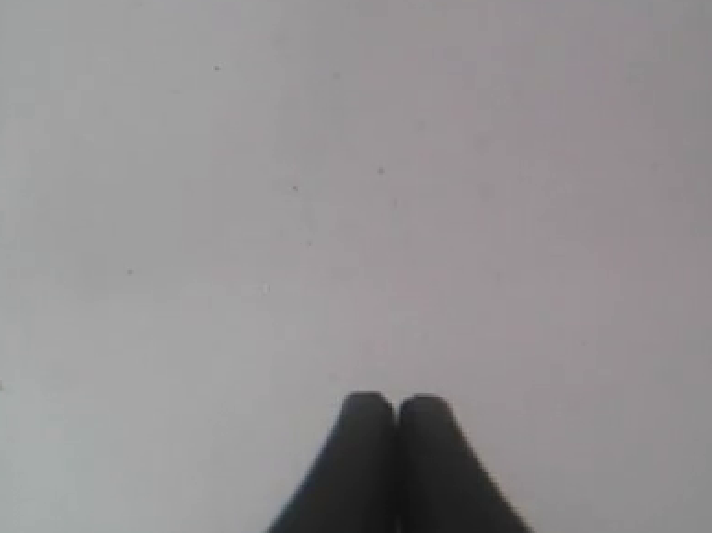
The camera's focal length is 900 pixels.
Depth estimate for the surface at column 282, row 173, please. (Unit: inches)
Answer:
11.3
Say how much deeper the surface at column 435, row 326 sits than the surface at column 422, row 495. (Unit: inches)
Answer:
7.8
How far off is the surface at column 435, row 326 from the surface at column 289, row 113, in inches?
Answer:
3.2
For this image, determine the depth of the surface at column 289, row 113. (Unit: inches)
Answer:
11.1
What's the camera's distance to the surface at column 436, row 285, in inches?
Answer:
11.4
Can you tell how far the surface at column 413, row 221 is from the camera, in inches?
Answer:
11.3
